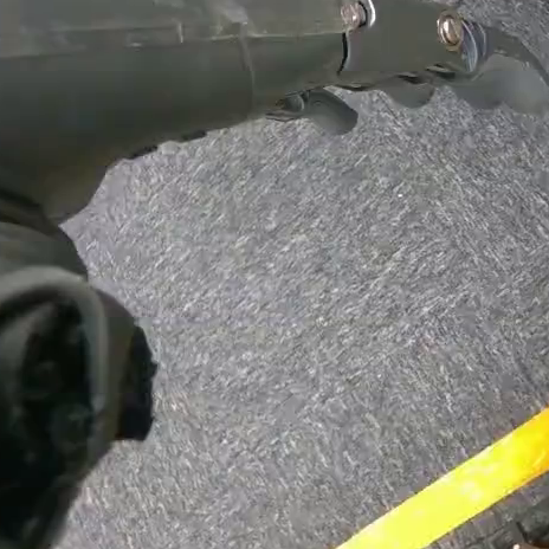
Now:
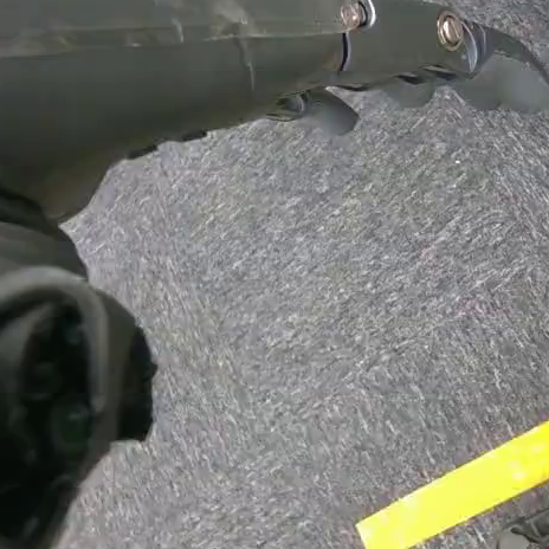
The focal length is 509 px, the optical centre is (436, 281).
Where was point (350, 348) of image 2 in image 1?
[305, 382]
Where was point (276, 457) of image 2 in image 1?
[234, 498]
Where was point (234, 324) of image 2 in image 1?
[187, 366]
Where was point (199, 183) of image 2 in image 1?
[147, 227]
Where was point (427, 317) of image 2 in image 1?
[378, 347]
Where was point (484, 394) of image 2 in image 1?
[437, 418]
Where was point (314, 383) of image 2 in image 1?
[270, 420]
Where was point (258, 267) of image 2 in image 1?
[210, 307]
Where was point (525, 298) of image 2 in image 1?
[471, 322]
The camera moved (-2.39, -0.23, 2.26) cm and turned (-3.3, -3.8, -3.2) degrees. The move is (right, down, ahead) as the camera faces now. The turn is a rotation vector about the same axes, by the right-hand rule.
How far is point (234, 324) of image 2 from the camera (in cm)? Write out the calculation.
Same point in image 1: (187, 366)
Lens distortion: small
Corrected for the turn = (187, 366) rotated by (3.3, 3.8, 3.2) degrees = (226, 322)
Parallax in x = 226 - 234 = -8 px, too small to triangulate
Depth by eye ≈ 82.1 cm
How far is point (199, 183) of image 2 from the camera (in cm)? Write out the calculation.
Same point in image 1: (147, 227)
Lens distortion: small
Corrected for the turn = (147, 227) rotated by (3.3, 3.8, 3.2) degrees = (192, 185)
Parallax in x = 192 - 199 = -7 px, too small to triangulate
Depth by eye ≈ 87.7 cm
